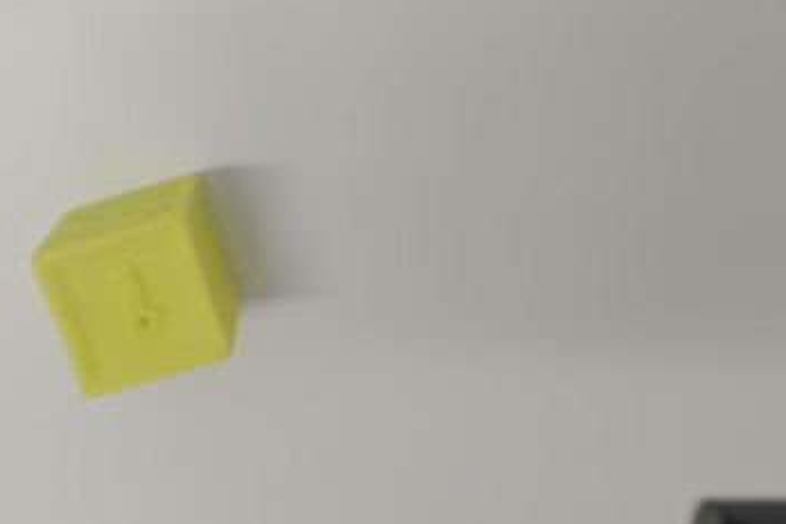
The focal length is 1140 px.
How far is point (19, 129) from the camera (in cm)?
41.8
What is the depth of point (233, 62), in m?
0.41
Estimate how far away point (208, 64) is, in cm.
40.9
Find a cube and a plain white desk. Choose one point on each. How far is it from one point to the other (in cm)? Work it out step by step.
Cube: pixel (141, 301), depth ≈ 38.4 cm
Plain white desk: pixel (592, 10), depth ≈ 39.9 cm
Gap across the image ≈ 18.5 cm
Depth gap = 39.9 − 38.4 = 1.5 cm
Straight-line distance = √(gap across the image² + depth gap²) = √(18.5² + 1.5²) = 18.6 cm
